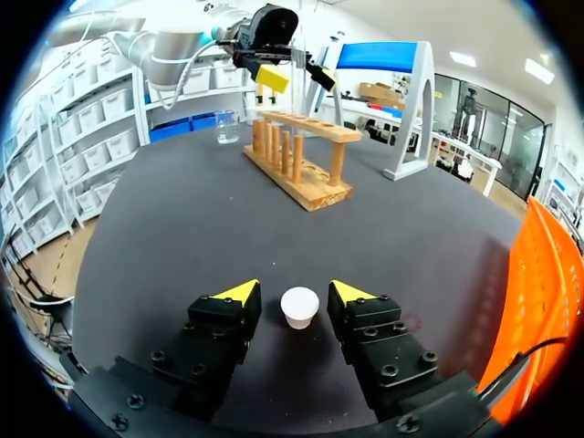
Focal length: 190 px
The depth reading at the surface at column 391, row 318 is 7 cm.
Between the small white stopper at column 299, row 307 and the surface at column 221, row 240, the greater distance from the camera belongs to the surface at column 221, row 240.
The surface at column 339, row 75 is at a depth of 253 cm.
